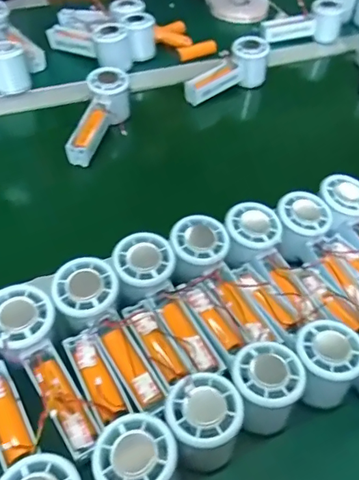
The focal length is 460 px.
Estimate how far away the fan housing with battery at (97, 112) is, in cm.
62.8
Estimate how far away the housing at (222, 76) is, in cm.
72.6
